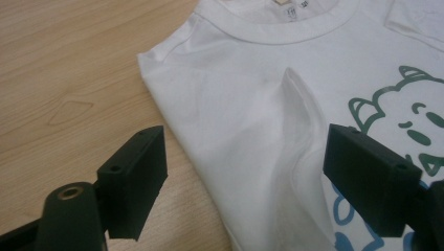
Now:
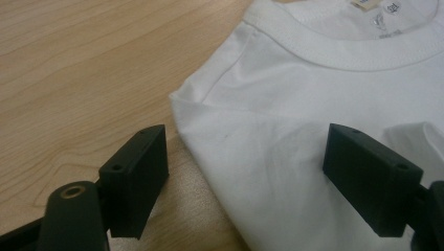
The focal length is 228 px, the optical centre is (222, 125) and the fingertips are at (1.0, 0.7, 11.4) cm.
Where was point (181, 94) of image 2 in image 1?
[146, 55]
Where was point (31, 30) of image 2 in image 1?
[48, 19]
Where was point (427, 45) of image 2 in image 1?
[322, 28]
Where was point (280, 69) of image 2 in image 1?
[216, 43]
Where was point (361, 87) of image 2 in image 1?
[271, 54]
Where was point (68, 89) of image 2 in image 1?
[72, 56]
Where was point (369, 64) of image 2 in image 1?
[278, 40]
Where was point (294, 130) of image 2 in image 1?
[219, 79]
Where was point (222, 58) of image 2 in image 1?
[178, 36]
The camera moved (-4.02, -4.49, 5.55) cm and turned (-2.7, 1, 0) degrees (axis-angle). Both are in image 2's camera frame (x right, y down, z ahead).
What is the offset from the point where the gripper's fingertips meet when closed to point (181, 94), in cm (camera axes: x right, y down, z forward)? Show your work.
Same point in image 1: (146, 55)
Lens distortion: small
With the camera's turn undone = (146, 55) rotated by (2.7, -1, 0) degrees = (140, 43)
Disparity in y = 43 - 94 = -51 px
Pixels from centre = 43 - 125 = -82 px
Depth = (focal length * move down - pixels from centre * move ahead) / disparity = (228 * (-4.49) - (-82) * 5.55) / (-51) = (-1023.72 - (-455.1)) / (-51) = -568.62 / (-51) = 11.1 cm
Right of the camera = (x - centre x) * depth / focal length = (181 - 222) * 11.1 / 228 = -2.0 cm
Down from the camera = (y - centre y) * depth / focal length = (94 - 125) * 11.1 / 228 = -1.5 cm
Offset = (right, down, depth) - fingertips = (-2.0, -1.5, 11.1) - (1.0, 0.7, 11.4) = (-3.0, -2.2, -0.3) cm
Would closing now pinch that exact spot? no
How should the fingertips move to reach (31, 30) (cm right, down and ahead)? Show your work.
Same point in image 1: (48, 19)
Lens distortion: small
With the camera's turn undone = (48, 19) rotated by (2.7, -1, 0) degrees = (37, 4)
Disparity in y = 4 - 30 = -26 px
Pixels from centre = 4 - 125 = -121 px
Depth = (focal length * move down - pixels from centre * move ahead) / disparity = (228 * (-4.49) - (-121) * 5.55) / (-26) = (-1023.72 - (-671.55)) / (-26) = -352.17 / (-26) = 13.5 cm
Right of the camera = (x - centre x) * depth / focal length = (31 - 222) * 13.5 / 228 = -11.3 cm
Down from the camera = (y - centre y) * depth / focal length = (30 - 125) * 13.5 / 228 = -5.6 cm
Offset = (right, down, depth) - fingertips = (-11.3, -5.6, 13.5) - (1.0, 0.7, 11.4) = (-12.3, -6.3, 2.1) cm
Would closing now pinch that exact spot? no
